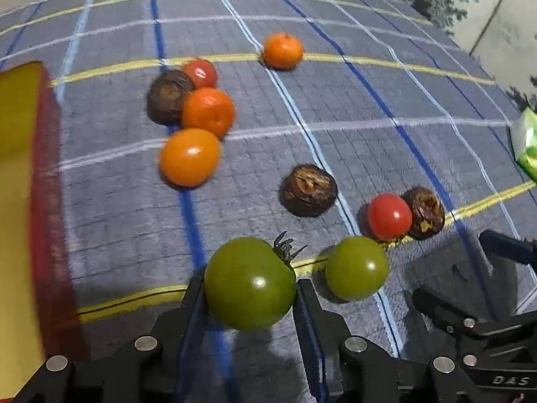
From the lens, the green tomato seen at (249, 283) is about 4 inches away.
